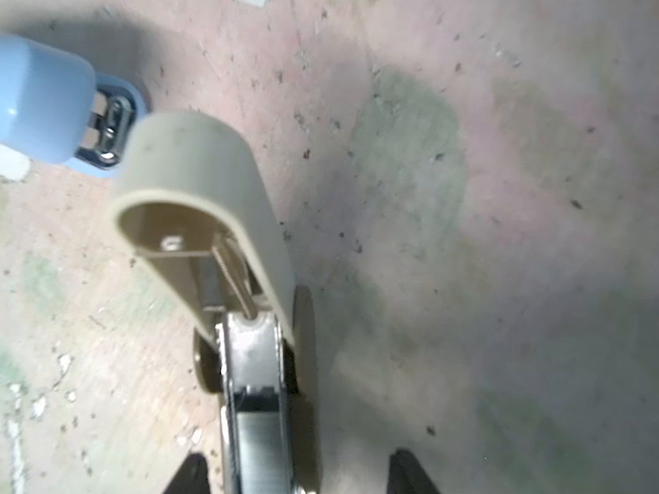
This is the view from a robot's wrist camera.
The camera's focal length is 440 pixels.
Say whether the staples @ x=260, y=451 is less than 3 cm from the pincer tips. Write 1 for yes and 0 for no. 1
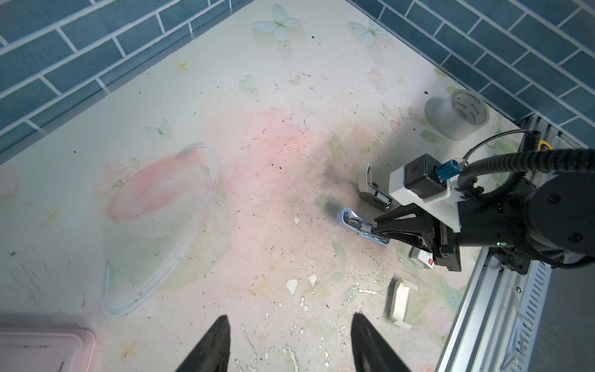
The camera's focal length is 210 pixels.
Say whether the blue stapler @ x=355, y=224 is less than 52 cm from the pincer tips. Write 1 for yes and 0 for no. 1
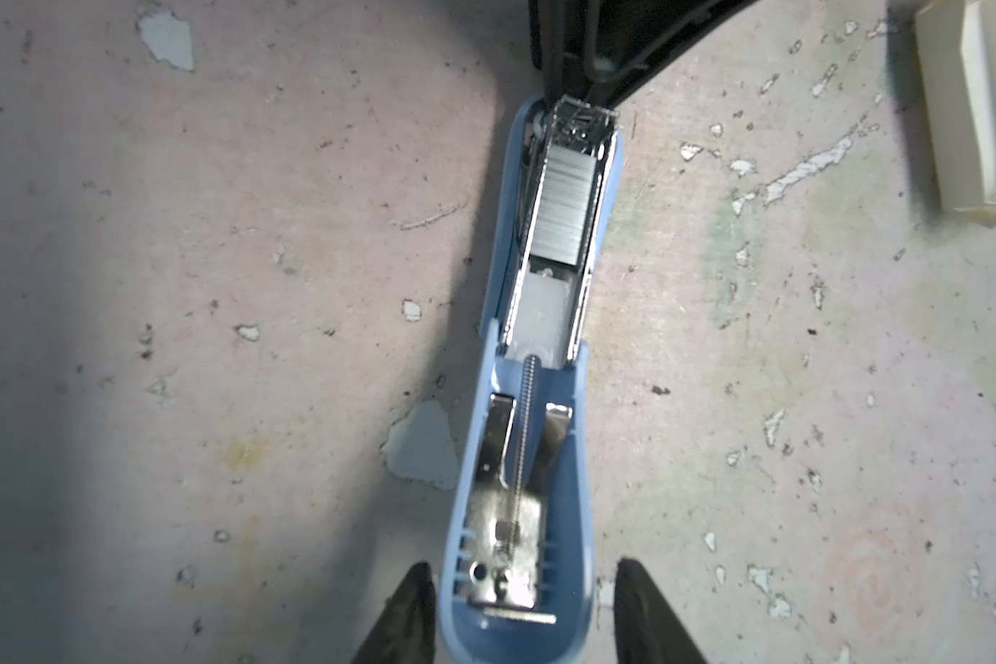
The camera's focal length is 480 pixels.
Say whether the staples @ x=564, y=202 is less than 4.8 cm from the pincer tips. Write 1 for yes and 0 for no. 0
